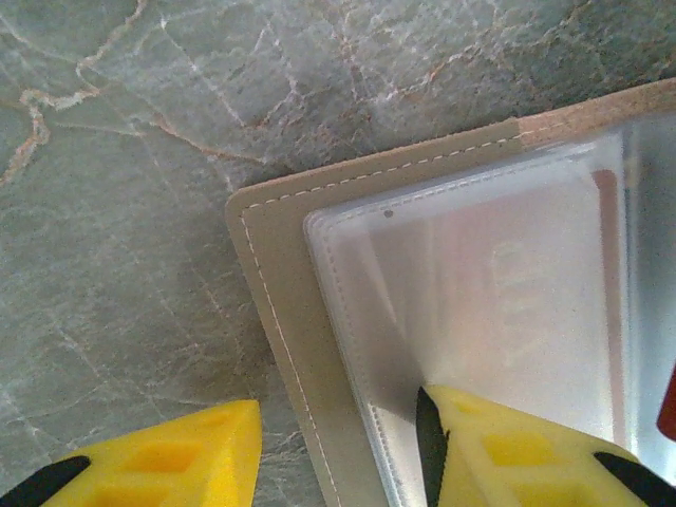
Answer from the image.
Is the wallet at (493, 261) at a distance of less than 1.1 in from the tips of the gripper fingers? No.
